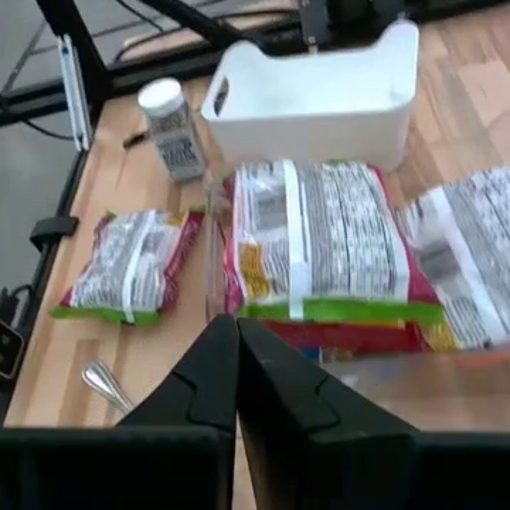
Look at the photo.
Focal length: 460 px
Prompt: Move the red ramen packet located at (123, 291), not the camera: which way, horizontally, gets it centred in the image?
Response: right

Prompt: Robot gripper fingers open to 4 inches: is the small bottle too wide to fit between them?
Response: No

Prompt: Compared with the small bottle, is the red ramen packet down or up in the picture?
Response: down

